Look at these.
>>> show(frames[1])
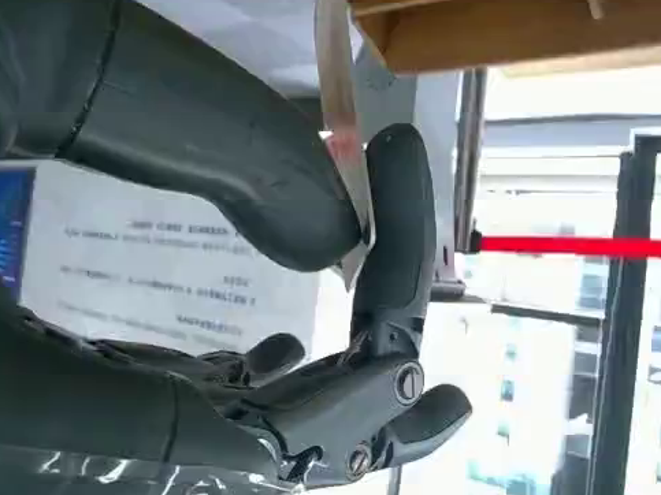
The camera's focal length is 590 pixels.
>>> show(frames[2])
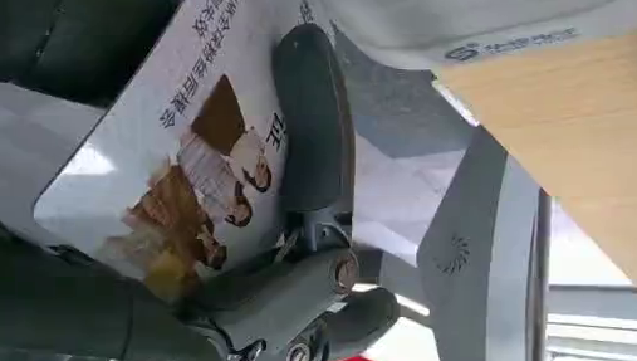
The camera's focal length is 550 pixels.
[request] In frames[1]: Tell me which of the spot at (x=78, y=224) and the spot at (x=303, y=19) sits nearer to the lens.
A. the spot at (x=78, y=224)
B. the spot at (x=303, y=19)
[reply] B.
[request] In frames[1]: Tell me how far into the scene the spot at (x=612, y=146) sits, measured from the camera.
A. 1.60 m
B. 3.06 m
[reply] B.
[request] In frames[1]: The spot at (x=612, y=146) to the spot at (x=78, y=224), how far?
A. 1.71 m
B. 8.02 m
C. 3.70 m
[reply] C.
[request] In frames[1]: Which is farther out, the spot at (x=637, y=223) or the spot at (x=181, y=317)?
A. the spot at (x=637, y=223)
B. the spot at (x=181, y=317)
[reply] B.
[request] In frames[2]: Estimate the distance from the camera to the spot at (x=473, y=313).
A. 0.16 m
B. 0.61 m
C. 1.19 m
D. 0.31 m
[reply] C.
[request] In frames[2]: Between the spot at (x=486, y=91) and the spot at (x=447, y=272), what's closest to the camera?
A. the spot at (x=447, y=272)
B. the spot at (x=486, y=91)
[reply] B.
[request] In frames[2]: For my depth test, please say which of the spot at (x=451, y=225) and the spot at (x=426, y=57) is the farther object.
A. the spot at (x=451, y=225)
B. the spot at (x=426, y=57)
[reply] A.
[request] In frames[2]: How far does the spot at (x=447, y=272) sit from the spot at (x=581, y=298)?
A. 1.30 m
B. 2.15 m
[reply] B.
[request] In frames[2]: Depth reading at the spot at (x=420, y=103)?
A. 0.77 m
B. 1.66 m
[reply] B.
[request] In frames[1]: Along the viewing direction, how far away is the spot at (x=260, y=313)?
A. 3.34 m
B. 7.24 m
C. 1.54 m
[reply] A.
